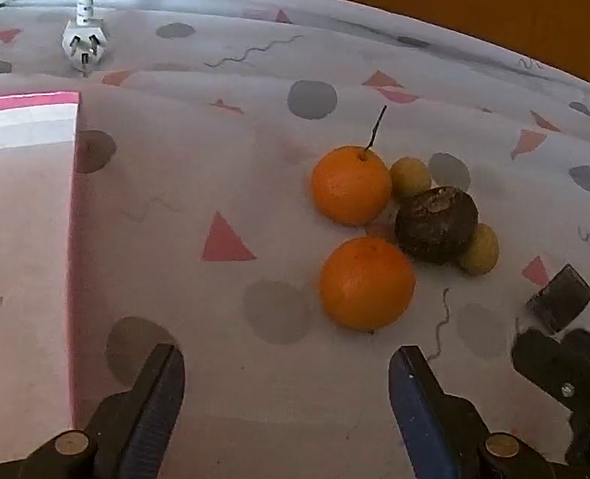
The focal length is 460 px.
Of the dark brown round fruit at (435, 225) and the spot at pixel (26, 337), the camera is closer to the spot at pixel (26, 337).
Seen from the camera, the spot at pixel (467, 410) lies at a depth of 8.5 centimetres.
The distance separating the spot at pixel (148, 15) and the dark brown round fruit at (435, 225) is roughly 28.4 centimetres.
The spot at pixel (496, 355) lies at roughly 20.5 centimetres from the camera.
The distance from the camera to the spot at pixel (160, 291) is 18.1 centimetres.
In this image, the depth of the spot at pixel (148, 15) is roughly 33.3 centimetres.
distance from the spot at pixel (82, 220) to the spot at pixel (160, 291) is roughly 5.2 centimetres
